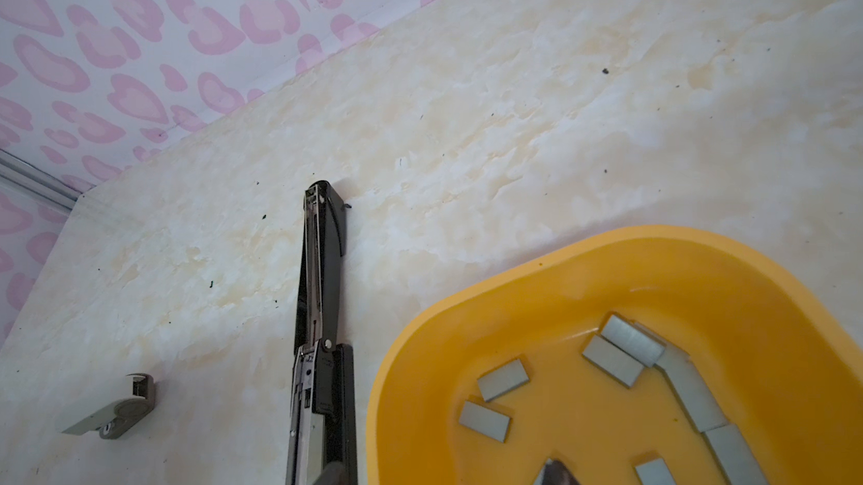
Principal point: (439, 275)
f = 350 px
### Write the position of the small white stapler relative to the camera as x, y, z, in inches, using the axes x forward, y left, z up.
(11.5, 11.0, -4.0)

